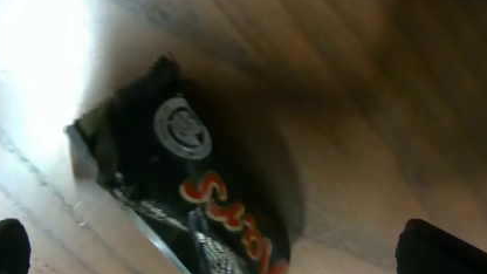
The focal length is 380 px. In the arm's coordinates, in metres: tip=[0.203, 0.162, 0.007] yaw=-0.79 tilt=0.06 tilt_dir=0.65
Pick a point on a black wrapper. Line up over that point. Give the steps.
Black wrapper: at (145, 145)
Going straight down, the gripper lands at: (210, 250)
Error right in the picture ≈ -0.014 m
Error up in the picture ≈ 0.030 m
Picture right, in the arm's axes = (cos(yaw), sin(yaw)) = (cos(-0.79), sin(-0.79)) = (0.704, -0.710)
Picture up, in the arm's axes = (-sin(yaw), cos(yaw)) = (0.710, 0.704)
Move = error right × picture right + error up × picture up = -0.014 × (0.704, -0.710) + 0.030 × (0.710, 0.704) = (0.011, 0.031) m
New position = tip + move = (0.203, 0.162) + (0.011, 0.031) = (0.214, 0.193) m
Distance to move = √(0.011² + 0.031²) = 0.033 m
Lined up before moving (within 0.02 m)? 0.033 ≥ 0.02, so no
